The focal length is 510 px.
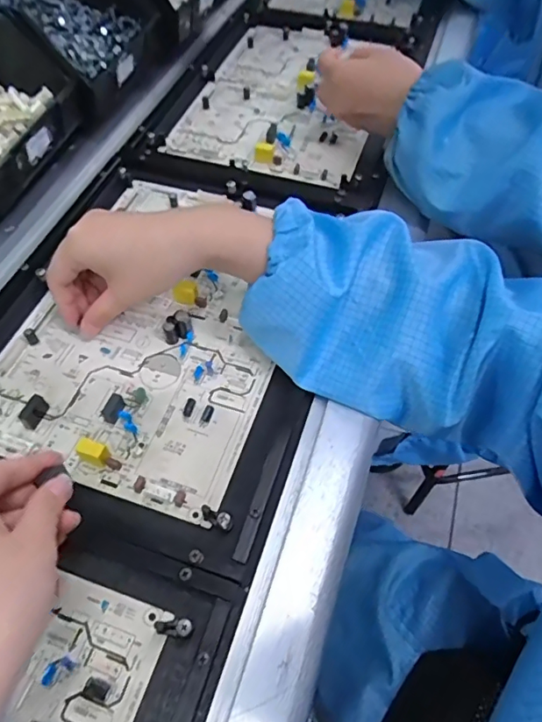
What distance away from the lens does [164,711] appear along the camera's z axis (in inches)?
10.39

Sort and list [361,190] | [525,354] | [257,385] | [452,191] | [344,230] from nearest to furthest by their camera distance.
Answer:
[525,354], [344,230], [257,385], [452,191], [361,190]

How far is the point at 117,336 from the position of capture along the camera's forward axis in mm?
395

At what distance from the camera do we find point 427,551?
0.510 m

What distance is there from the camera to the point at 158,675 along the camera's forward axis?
27.3 centimetres

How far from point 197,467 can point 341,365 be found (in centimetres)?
11.8

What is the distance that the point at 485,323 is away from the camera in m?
0.309

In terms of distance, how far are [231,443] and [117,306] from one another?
0.126m

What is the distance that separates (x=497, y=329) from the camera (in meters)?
0.301

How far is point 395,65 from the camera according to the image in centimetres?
45.3

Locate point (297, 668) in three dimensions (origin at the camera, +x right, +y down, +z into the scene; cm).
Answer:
(1.4, 16.1, 26.6)

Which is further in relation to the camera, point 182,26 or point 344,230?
point 182,26

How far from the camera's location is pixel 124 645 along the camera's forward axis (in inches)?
11.03

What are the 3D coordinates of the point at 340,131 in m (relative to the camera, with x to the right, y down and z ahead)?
(0.074, -0.243, 0.540)

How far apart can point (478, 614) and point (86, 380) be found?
373 mm

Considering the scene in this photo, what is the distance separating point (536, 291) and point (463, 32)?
53.1 cm

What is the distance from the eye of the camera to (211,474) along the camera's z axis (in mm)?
336

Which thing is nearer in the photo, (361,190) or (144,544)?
(144,544)

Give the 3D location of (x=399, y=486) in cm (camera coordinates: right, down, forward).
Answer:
(26.5, 26.0, 105.1)

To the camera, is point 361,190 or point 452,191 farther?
point 361,190

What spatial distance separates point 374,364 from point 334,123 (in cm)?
32.9

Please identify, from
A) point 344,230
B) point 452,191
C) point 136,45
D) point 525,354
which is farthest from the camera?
point 136,45

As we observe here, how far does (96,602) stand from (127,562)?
2.6 centimetres
